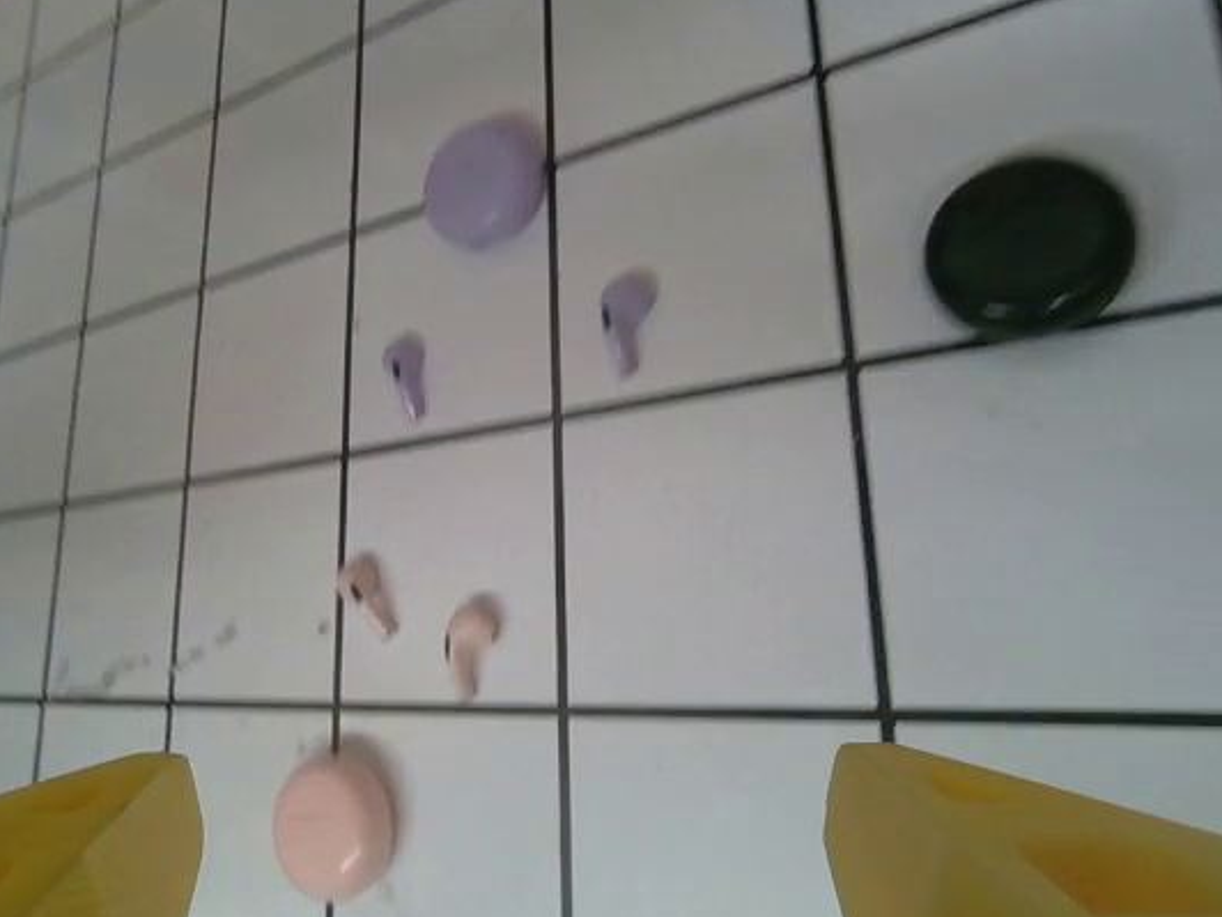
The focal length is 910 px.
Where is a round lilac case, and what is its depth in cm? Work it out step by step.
Position in the image: (483, 180)
Edge pixels: (484, 120), (484, 247)
Size in the image = 247 − 120 = 127 px
True size ≈ 4.8 cm
Distance from the camera = focal length × true size / size in the image = 910 × 4.8 / 127 = 34.4 cm
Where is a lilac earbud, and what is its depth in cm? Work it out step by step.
Position in the image: (625, 302)
Edge pixels: (629, 272), (629, 373)
Size in the image = 373 − 272 = 101 px
True size ≈ 3.6 cm
Distance from the camera = focal length × true size / size in the image = 910 × 3.6 / 101 = 32.4 cm
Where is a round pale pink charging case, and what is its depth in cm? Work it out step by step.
Position in the image: (331, 819)
Edge pixels: (334, 757), (334, 902)
Size in the image = 902 − 757 = 145 px
True size ≈ 4.9 cm
Distance from the camera = focal length × true size / size in the image = 910 × 4.9 / 145 = 30.8 cm
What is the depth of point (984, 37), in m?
0.265
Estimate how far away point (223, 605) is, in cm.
39.6
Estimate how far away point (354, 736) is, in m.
0.343
